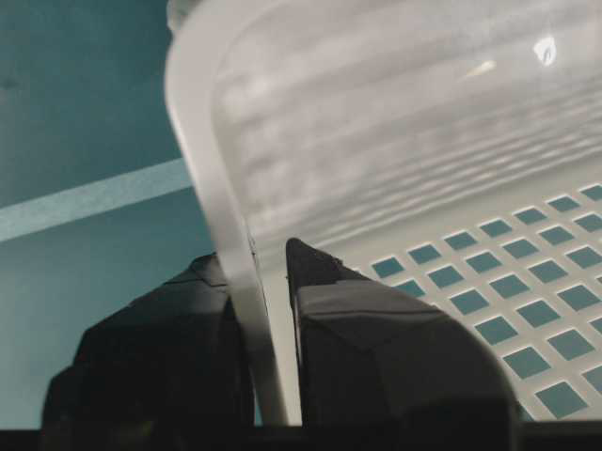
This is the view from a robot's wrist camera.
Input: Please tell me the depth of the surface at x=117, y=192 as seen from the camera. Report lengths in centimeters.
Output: Approximately 22.3 centimeters
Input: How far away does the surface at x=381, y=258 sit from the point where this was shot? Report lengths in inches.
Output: Approximately 9.4 inches
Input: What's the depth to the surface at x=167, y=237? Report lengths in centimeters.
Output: Approximately 23.9 centimeters
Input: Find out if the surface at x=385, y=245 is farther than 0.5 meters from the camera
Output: Nope
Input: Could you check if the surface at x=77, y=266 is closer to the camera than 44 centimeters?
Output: Yep
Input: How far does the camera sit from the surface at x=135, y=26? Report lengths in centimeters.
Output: Approximately 19.8 centimeters
